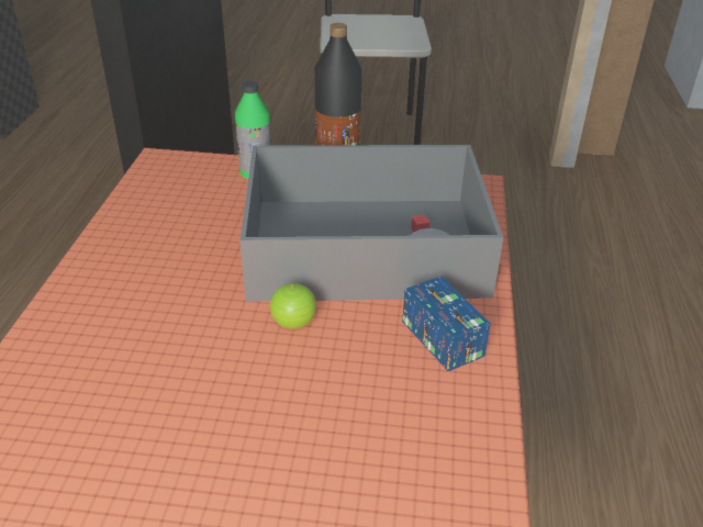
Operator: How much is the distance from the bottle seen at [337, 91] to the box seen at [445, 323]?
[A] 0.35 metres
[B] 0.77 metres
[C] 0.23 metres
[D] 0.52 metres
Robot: [D]
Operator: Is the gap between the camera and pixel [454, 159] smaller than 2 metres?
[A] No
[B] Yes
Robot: [B]
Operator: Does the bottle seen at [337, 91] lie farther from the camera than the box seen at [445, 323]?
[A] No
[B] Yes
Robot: [B]
